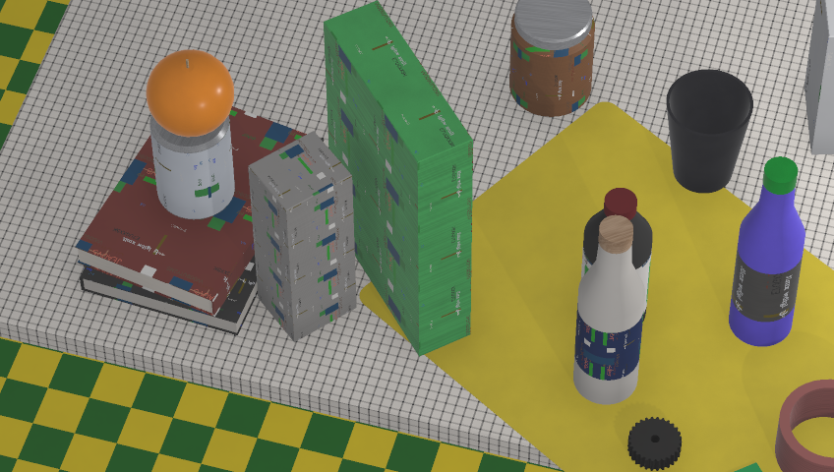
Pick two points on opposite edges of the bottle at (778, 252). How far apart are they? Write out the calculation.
Real span ~ 5.9 cm
Opposite edges: (738, 246), (802, 256)
Span in pixels = sqrt((802 - 738)**2 + (256 - 246)**2) = 65 px
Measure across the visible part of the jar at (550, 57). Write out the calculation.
Real span ~ 8.0 cm
Opposite edges: (511, 56), (592, 59)
Span in pixels = sqrt((592 - 511)**2 + (59 - 56)**2) = 81 px
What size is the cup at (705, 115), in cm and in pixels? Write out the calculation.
Real span ~ 12.0 cm
Opposite edges: (683, 186), (719, 71)
Span in pixels = sqrt((719 - 683)**2 + (186 - 71)**2) = 121 px
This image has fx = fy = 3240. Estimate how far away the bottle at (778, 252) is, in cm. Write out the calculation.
Distance from the camera = focal length * real span / span in pixels = 3240 * 5.9 / 65 = 294.1 cm
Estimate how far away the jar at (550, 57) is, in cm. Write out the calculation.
Distance from the camera = focal length * real span / span in pixels = 3240 * 8.0 / 81 = 320.0 cm
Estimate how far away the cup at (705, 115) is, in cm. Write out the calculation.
Distance from the camera = focal length * real span / span in pixels = 3240 * 12.0 / 121 = 321.3 cm
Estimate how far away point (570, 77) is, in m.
3.16
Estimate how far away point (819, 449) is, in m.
2.97
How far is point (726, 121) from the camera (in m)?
3.14
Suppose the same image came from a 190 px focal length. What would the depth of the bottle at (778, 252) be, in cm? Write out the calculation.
Distance from the camera = focal length * real span / span in pixels = 190 * 5.9 / 65 = 17.2 cm
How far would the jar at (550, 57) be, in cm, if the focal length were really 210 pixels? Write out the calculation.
Distance from the camera = focal length * real span / span in pixels = 210 * 8.0 / 81 = 20.7 cm
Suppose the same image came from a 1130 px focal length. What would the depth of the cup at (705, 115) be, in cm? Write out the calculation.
Distance from the camera = focal length * real span / span in pixels = 1130 * 12.0 / 121 = 112.1 cm
